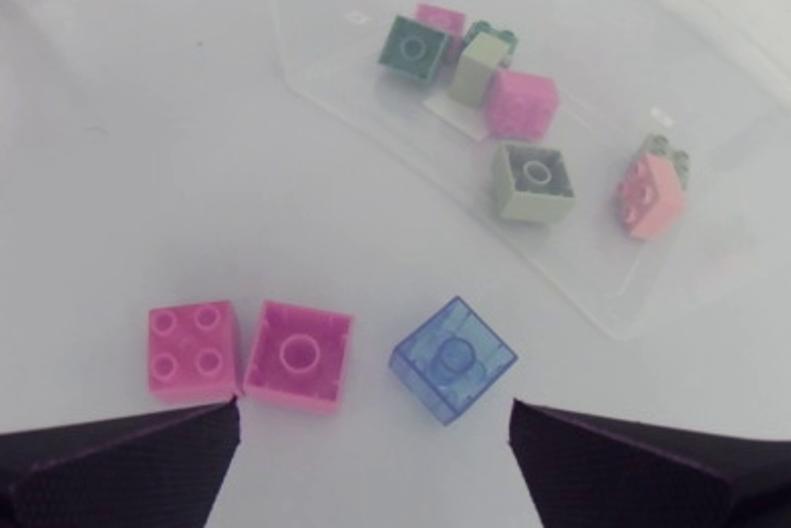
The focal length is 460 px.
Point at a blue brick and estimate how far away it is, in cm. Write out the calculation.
Location: (449, 359)
Endpoints: (421, 329), (483, 393)
Apparent size = sqrt((483 - 421)**2 + (393 - 329)**2) = 89 px
Actual size ~ 3.0 cm
Distance from the camera = focal length * actual size / apparent size = 460 * 3.0 / 89 = 15.5 cm
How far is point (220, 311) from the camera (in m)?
0.15
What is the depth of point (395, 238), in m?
0.20
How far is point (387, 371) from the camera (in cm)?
17.0
